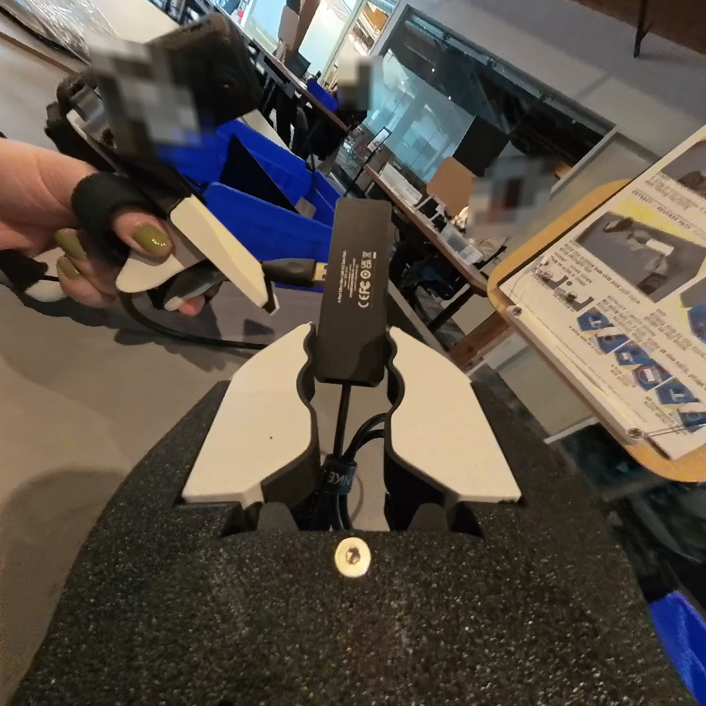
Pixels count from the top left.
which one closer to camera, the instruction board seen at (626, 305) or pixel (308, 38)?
The closer one is the instruction board seen at (626, 305).

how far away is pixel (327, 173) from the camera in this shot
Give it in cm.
Roughly 312.6 cm from the viewpoint.

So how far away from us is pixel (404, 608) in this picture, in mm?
Close to 43 mm.

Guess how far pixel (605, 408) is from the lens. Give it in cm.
Looks like 34.7 cm.

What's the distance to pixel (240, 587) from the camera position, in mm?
Roughly 45 mm from the viewpoint.

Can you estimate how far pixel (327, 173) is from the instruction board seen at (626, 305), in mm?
I'd say 3367 mm.

